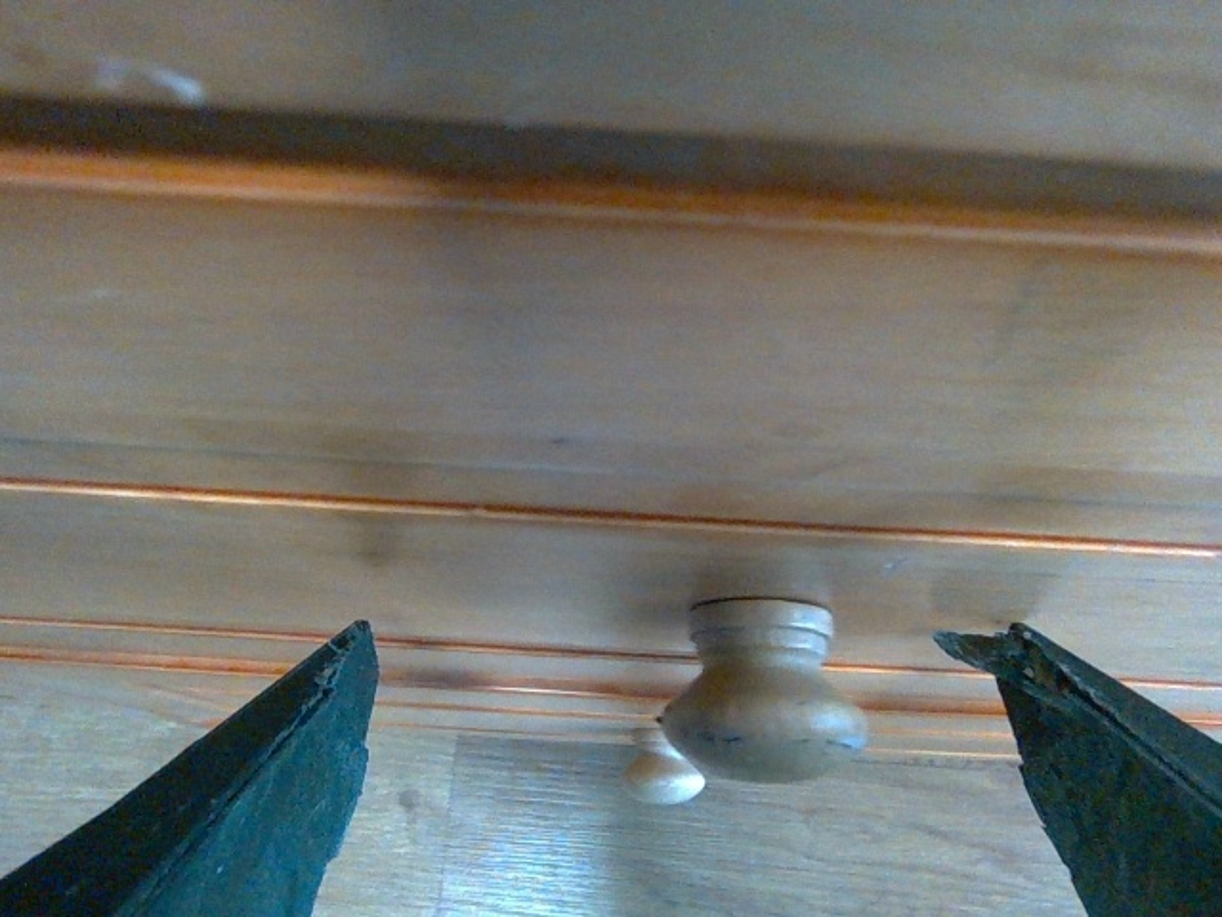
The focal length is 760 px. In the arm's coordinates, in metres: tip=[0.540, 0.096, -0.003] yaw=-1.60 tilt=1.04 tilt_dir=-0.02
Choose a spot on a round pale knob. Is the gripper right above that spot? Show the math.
Round pale knob: pixel (659, 778)
Going straight down, the gripper lands at: (671, 638)
Gap right in the picture ≈ 0.006 m
Gap up in the picture ≈ 0.001 m
Picture right, in the arm's axes = (cos(yaw), sin(yaw)) = (cos(-1.60), sin(-1.60)) = (-0.029, -1.000)
Picture up, in the arm's axes = (-sin(yaw), cos(yaw)) = (1.000, -0.029)
Move = gap right * picture right + gap up * picture up = 0.006 * (-0.029, -1.000) + 0.001 * (1.000, -0.029) = (0.001, -0.006) m
New position = tip + move = (0.540, 0.096) + (0.001, -0.006) = (0.541, 0.090) m
Length of the move = sqrt(0.001^2 + (-0.006)^2) = 0.006 m
Lined up (within 0.02 m)? 0.006 < 0.02, so yes
